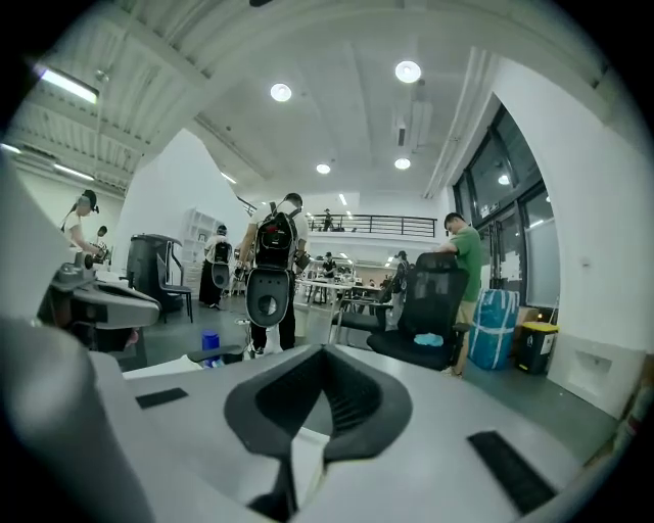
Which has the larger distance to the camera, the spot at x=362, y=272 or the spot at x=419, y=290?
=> The spot at x=362, y=272
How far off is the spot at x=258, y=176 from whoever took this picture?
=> 586 centimetres
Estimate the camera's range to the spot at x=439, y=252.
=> 110 centimetres
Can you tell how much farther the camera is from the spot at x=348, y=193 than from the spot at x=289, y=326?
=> 467 centimetres
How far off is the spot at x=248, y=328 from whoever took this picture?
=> 183 centimetres
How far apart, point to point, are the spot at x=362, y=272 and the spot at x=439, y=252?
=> 595 centimetres
